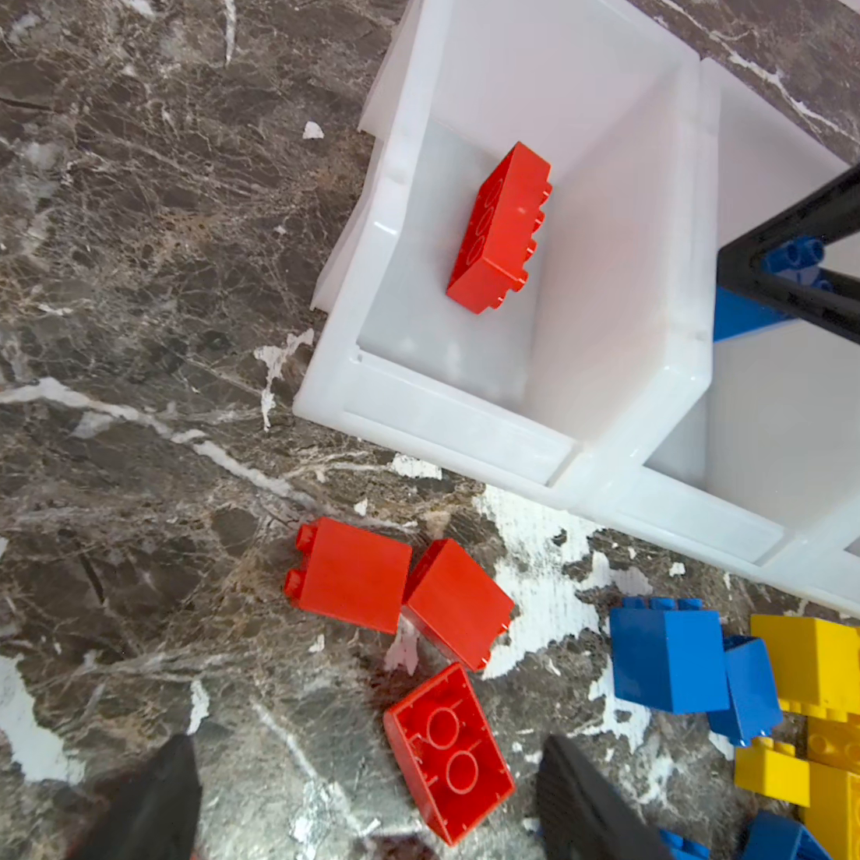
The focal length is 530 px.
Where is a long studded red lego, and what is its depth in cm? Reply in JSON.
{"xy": [459, 607], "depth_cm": 20.6}
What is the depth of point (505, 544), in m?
0.237
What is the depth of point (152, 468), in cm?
18.9
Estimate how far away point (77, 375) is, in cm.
18.6
